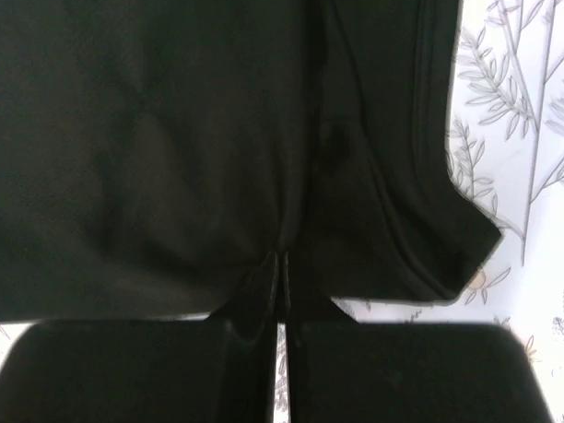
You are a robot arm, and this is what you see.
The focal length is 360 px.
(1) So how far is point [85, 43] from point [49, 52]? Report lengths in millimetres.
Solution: 14 mm
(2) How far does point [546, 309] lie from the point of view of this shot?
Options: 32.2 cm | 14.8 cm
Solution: 14.8 cm
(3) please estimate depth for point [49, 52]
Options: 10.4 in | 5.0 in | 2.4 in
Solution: 5.0 in
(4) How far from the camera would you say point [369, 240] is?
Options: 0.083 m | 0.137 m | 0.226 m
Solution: 0.137 m
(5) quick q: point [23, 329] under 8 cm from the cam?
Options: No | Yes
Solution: No
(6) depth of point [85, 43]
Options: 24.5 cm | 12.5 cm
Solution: 12.5 cm
